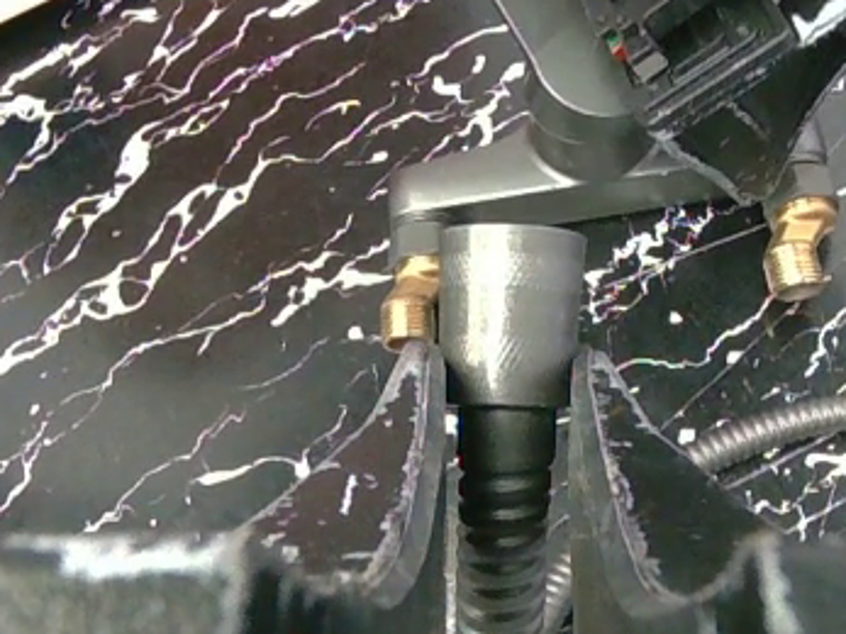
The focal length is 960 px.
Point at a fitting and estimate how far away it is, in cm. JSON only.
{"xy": [796, 269], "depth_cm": 34.4}
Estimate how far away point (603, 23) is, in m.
0.290
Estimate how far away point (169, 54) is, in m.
0.491
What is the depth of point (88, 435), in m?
0.371
